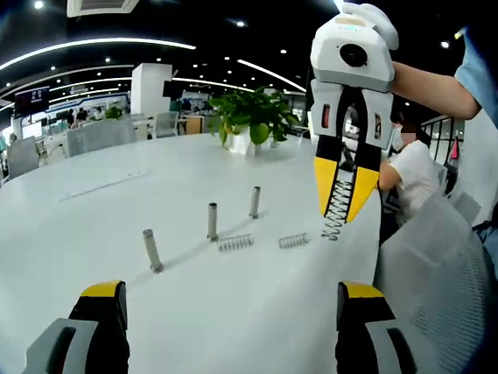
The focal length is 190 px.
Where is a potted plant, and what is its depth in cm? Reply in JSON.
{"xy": [251, 116], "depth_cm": 61.4}
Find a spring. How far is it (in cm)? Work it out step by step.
Location: (232, 243)
Edge pixels: (218, 245), (253, 239)
Apparent size = sqrt((253 - 218)^2 + (245 - 239)^2) = 36 px
Real size: about 5.1 cm
Distance from the camera = focal length * real size / apparent size = 190 * 5.1 / 36 = 26.9 cm
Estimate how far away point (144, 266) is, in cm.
21.0
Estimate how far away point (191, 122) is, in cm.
440.2
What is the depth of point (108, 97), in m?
4.216
